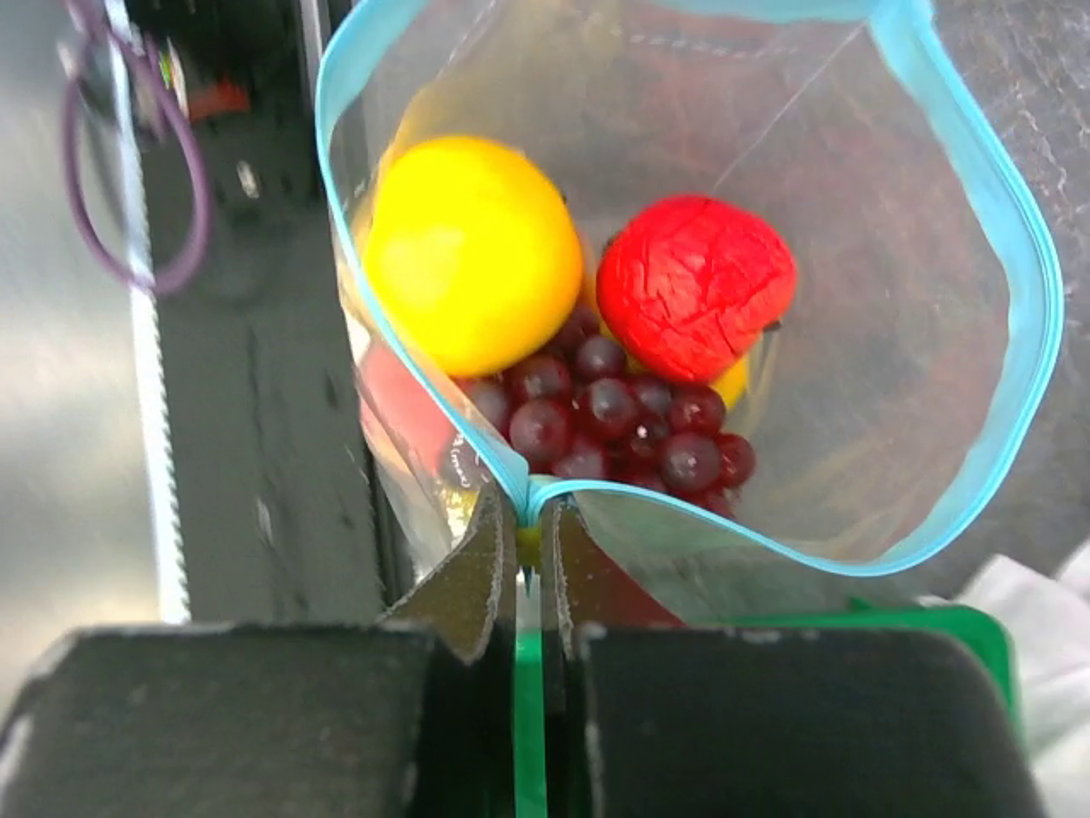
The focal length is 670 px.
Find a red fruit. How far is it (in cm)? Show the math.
Location: (699, 273)
Opposite edges: (626, 348), (757, 217)
Apparent size = √((757 - 626)² + (348 - 217)²) = 185 px
Physical size ≈ 6.3 cm
Depth = focal length × physical size / apparent size = 670 × 6.3 / 185 = 22.8 cm
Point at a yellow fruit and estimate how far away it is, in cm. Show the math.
Location: (470, 251)
Opposite edges: (419, 146), (524, 356)
Apparent size = √((524 - 419)² + (356 - 146)²) = 235 px
Physical size ≈ 7.5 cm
Depth = focal length × physical size / apparent size = 670 × 7.5 / 235 = 21.4 cm
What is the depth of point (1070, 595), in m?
0.338
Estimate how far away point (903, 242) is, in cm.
36.1
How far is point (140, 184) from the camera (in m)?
0.390
